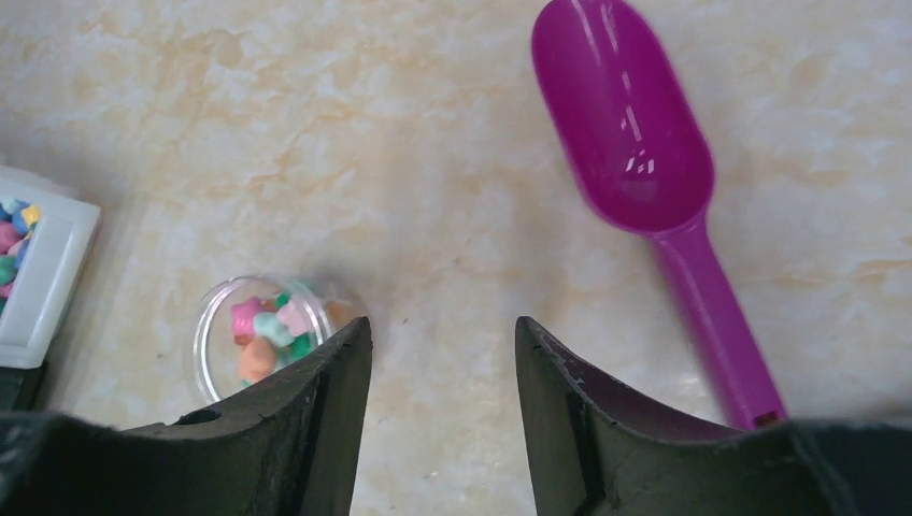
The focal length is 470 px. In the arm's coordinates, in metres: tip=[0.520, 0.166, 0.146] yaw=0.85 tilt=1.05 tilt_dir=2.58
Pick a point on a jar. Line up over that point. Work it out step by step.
Jar: pixel (270, 296)
Spot straight below the gripper: (504, 329)
Error right in the image ≈ -0.132 m
Error up in the image ≈ 0.020 m
Image right, in the arm's axes = (cos(yaw), sin(yaw)) = (cos(0.85), sin(0.85)) = (0.660, 0.751)
Image up, in the arm's axes = (-sin(yaw), cos(yaw)) = (-0.751, 0.660)
Move = error right × image right + error up × image up = -0.132 × (0.660, 0.751) + 0.020 × (-0.751, 0.660) = (-0.102, -0.086) m
Goal = tip + move = (0.520, 0.166) + (-0.102, -0.086) = (0.418, 0.080) m
Length of the move = √((-0.102)² + (-0.086)²) = 0.133 m
Lined up before the move (within 0.02 m)? 0.133 ≥ 0.02, so no
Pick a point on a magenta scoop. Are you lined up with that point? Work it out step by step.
Magenta scoop: pixel (654, 203)
Spot straight below the gripper: (504, 329)
Error right in the image ≈ 0.081 m
Error up in the image ≈ 0.062 m
Image right, in the arm's axes = (cos(yaw), sin(yaw)) = (cos(0.85), sin(0.85)) = (0.660, 0.751)
Image up, in the arm's axes = (-sin(yaw), cos(yaw)) = (-0.751, 0.660)
Move = error right × image right + error up × image up = 0.081 × (0.660, 0.751) + 0.062 × (-0.751, 0.660) = (0.007, 0.102) m
Goal = tip + move = (0.520, 0.166) + (0.007, 0.102) = (0.527, 0.268) m
Length of the move = √(0.007² + 0.102²) = 0.102 m
Lined up (within 0.02 m)? 0.102 ≥ 0.02, so no
